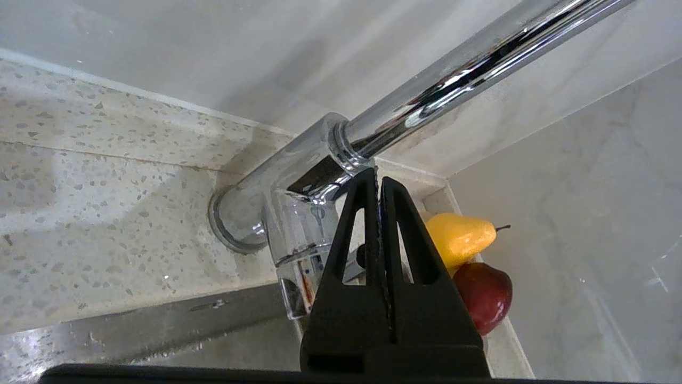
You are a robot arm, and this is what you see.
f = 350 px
Input: Distance between the chrome faucet near (298, 176) and point (35, 101) please
a. 0.227 meters
b. 0.389 meters
c. 0.132 meters
Output: c
Input: Distance between point (658, 56) and point (655, 137) please
a. 0.022 meters
b. 0.010 meters
c. 0.094 meters
d. 0.045 meters
Output: c
Input: Distance between point (615, 339) and point (544, 169) please
a. 0.155 meters
b. 0.104 meters
c. 0.232 meters
Output: c
Input: Distance between point (489, 19) and point (323, 15) please
a. 0.611 meters
b. 0.058 meters
c. 0.279 meters
d. 0.127 meters
Output: d
Input: What distance is the chrome faucet near (298, 176) from the camera at?
a. 0.106 meters
b. 0.216 meters
Output: b
Input: Compute the depth of point (655, 137) in camera coordinates.
a. 0.414 meters
b. 0.232 meters
Output: a
Input: Do you think point (323, 15) or point (658, 56) is closer to the camera?
a. point (658, 56)
b. point (323, 15)
Output: b
Input: Can you tell how far point (544, 169) is from the camera?
a. 0.116 meters
b. 0.188 meters
c. 0.303 meters
d. 0.488 meters
Output: d
